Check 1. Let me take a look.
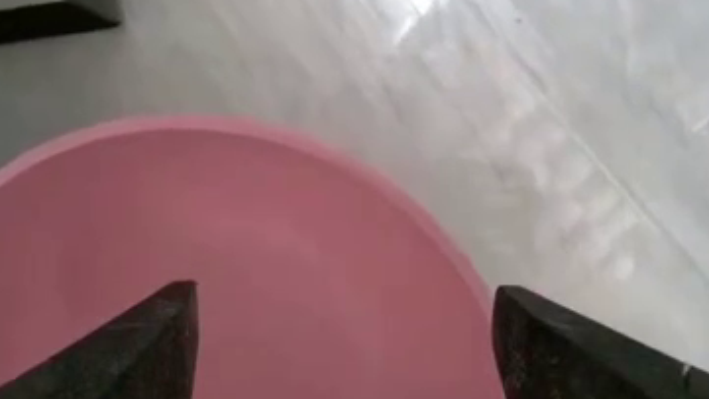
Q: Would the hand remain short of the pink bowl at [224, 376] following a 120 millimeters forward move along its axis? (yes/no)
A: No
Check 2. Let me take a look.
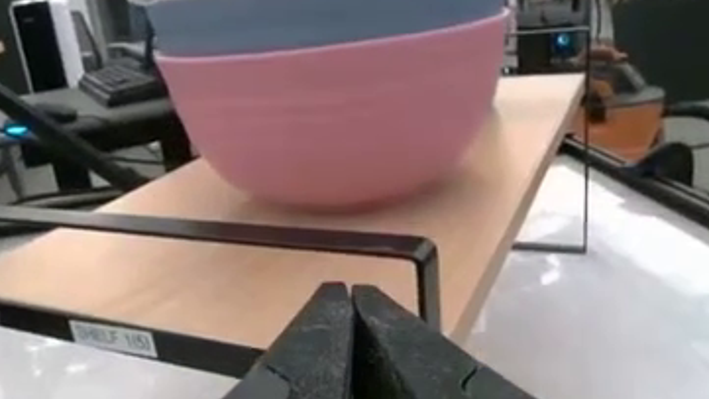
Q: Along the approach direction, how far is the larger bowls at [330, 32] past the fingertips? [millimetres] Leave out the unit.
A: 129
